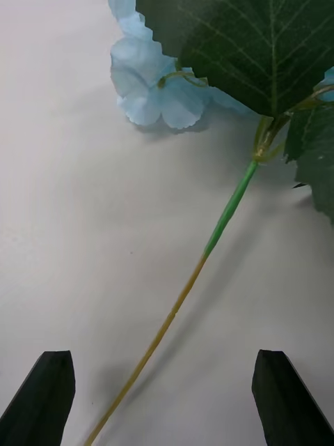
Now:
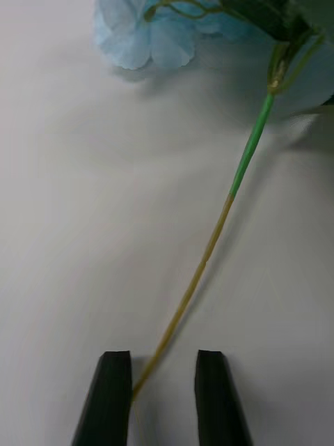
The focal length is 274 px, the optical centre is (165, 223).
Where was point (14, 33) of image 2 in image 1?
[49, 92]
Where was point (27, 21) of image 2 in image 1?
[61, 81]
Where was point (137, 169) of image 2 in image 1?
[163, 222]
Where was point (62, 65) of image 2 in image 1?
[93, 122]
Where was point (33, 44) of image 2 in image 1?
[66, 102]
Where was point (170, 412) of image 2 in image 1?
out of view
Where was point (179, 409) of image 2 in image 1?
out of view
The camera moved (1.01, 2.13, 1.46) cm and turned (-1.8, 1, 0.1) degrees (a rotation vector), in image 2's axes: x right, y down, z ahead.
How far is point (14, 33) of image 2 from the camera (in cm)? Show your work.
In image 1: (49, 92)
Lens distortion: small
Without the rotation = (49, 92) rotated by (1.8, -1, -0.1) degrees = (41, 80)
Disparity in y = 80 - 33 = 47 px
Pixels from centre = 80 - 223 = -143 px
Depth = (focal length * move down - pixels from centre * move ahead) / disparity = (274 * 2.13 - (-143) * 1.46) / 47 = (583.62 - (-208.78)) / 47 = 792.4 / 47 = 16.9 cm
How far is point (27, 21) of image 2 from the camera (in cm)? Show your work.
In image 1: (61, 81)
Lens distortion: small
Without the rotation = (61, 81) rotated by (1.8, -1, -0.1) degrees = (53, 69)
Disparity in y = 69 - 21 = 48 px
Pixels from centre = 69 - 223 = -154 px
Depth = (focal length * move down - pixels from centre * move ahead) / disparity = (274 * 2.13 - (-154) * 1.46) / 48 = (583.62 - (-224.84)) / 48 = 808.46 / 48 = 16.8 cm
